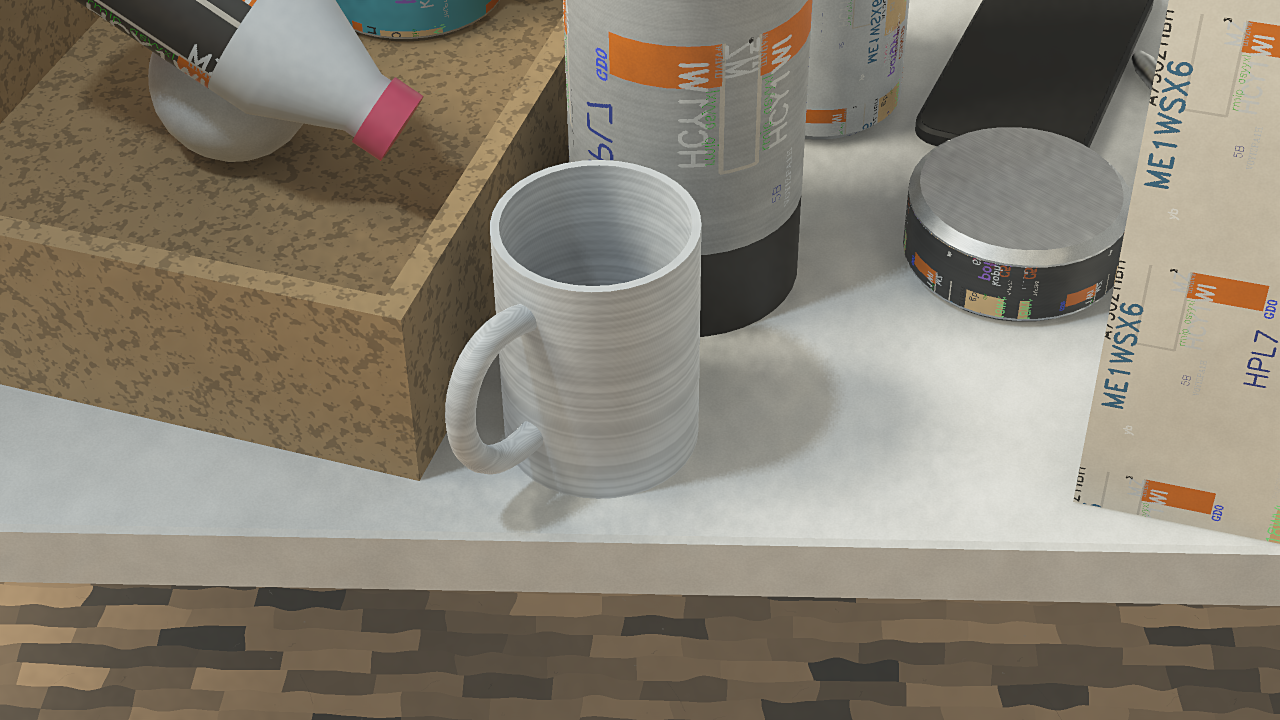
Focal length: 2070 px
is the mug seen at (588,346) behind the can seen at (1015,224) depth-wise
No

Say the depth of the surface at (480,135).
Approximately 870 mm

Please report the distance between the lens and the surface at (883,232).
Approximately 824 mm

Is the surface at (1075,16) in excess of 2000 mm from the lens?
No

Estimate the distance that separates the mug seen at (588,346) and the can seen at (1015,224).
Approximately 193 mm

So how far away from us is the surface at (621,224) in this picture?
Approximately 719 mm

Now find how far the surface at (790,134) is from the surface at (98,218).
Approximately 287 mm

